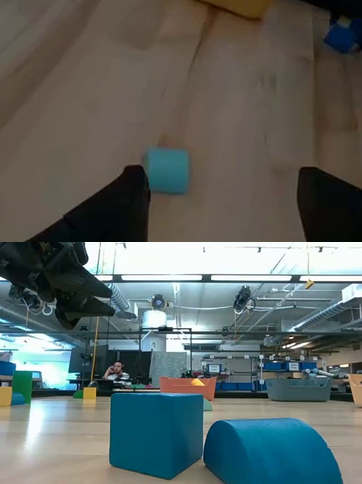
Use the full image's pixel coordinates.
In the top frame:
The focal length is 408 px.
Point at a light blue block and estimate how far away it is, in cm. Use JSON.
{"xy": [167, 171], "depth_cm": 28.8}
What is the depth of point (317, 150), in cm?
37.3
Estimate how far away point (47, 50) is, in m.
0.37
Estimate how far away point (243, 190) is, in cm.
31.4
